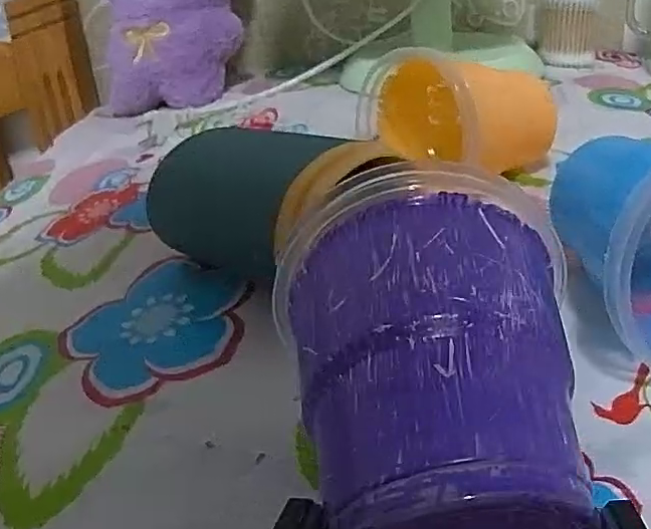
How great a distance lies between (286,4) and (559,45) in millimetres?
272

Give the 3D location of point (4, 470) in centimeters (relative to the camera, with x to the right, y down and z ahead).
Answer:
(-11.5, 6.4, 18.5)

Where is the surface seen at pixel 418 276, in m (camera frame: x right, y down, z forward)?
(0.018, 0.002, 0.121)

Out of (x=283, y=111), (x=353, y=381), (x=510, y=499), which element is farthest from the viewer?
(x=283, y=111)

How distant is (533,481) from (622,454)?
3.00 inches

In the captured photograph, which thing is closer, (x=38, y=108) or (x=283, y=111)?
(x=283, y=111)

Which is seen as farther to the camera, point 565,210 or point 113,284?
point 113,284

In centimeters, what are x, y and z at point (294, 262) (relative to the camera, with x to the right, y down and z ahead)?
(-0.7, -0.1, 14.4)

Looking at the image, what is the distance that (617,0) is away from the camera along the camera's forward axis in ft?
1.83

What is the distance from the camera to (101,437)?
19.2 centimetres

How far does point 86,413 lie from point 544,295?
159 mm

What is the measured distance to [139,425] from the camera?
19.4cm

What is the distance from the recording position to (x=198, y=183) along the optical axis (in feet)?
0.80

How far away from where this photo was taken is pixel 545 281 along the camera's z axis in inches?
5.13

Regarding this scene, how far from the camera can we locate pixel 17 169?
70.2cm

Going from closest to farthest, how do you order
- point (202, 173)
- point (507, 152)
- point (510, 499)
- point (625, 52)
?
point (510, 499), point (202, 173), point (507, 152), point (625, 52)

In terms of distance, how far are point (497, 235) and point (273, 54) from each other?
548 millimetres

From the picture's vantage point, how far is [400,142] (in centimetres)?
30.9

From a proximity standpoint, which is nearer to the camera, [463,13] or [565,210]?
[565,210]

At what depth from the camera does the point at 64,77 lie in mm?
595

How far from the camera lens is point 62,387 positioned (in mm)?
218

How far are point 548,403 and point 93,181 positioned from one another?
37.9 centimetres

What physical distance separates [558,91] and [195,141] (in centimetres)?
30.5
